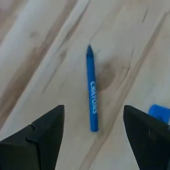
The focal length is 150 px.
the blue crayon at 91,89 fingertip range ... 0.050 meters
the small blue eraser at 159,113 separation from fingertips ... 0.091 meters
